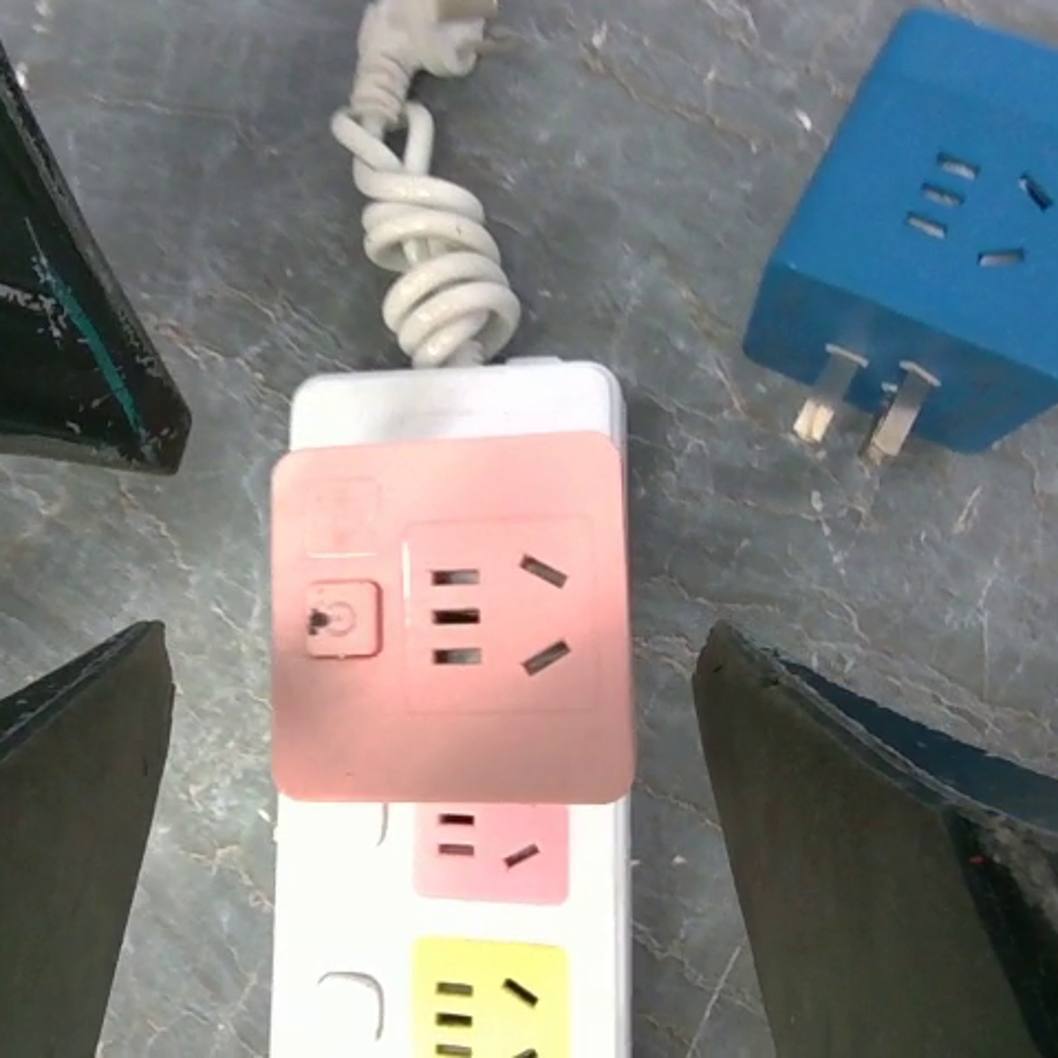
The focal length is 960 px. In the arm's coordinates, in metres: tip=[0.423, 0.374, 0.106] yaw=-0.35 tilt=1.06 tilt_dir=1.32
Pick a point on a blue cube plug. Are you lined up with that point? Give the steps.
Blue cube plug: pixel (1008, 159)
Where the gripper would land, going straight down: (438, 640)
Gap right in the image: about 0.102 m
Gap up in the image: about 0.088 m
Image right, in the arm's axes = (cos(yaw), sin(yaw)) = (cos(-0.35), sin(-0.35)) = (0.939, -0.343)
Image up, in the arm's axes = (-sin(yaw), cos(yaw)) = (0.343, 0.939)
Move = gap right * image right + gap up * image up = 0.102 * (0.939, -0.343) + 0.088 * (0.343, 0.939) = (0.126, 0.048) m
Goal = tip + move = (0.423, 0.374) + (0.126, 0.048) = (0.549, 0.422) m
Length of the move = sqrt(0.126^2 + 0.048^2) = 0.135 m
Lined up (within 0.02 m)? 0.135 >= 0.02, so no
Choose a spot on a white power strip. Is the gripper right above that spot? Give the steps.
White power strip: pixel (373, 942)
Where the gripper would land, going straight down: (438, 640)
Gap right in the image: about -0.026 m
Gap up in the image: about -0.062 m
Image right, in the arm's axes = (cos(yaw), sin(yaw)) = (cos(-0.35), sin(-0.35)) = (0.939, -0.343)
Image up, in the arm's axes = (-sin(yaw), cos(yaw)) = (0.343, 0.939)
Move = gap right * image right + gap up * image up = -0.026 * (0.939, -0.343) + (-0.062) * (0.343, 0.939) = (-0.046, -0.049) m
Goal = tip + move = (0.423, 0.374) + (-0.046, -0.049) = (0.377, 0.325) m
Length of the move = sqrt((-0.046)^2 + (-0.049)^2) = 0.067 m
Lined up (within 0.02 m)? 0.067 >= 0.02, so no
